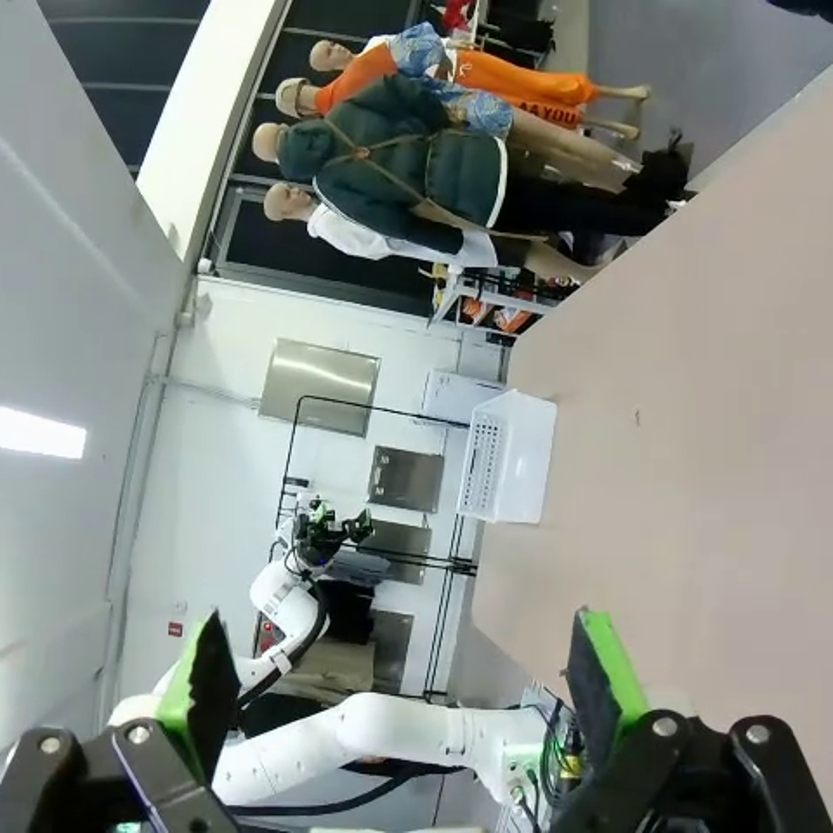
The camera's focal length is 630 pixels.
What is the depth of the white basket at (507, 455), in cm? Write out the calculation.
Actual size ≈ 19.6 cm
Edges: (497, 520), (517, 392)
Size in pixels = √((517 − 497)² + (520 − 392)²) = 130 px
Depth = focal length × actual size / size in pixels = 630 × 19.6 / 130 = 95.0 cm
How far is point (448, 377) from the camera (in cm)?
424.9
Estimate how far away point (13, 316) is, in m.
2.135
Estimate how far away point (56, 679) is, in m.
2.984
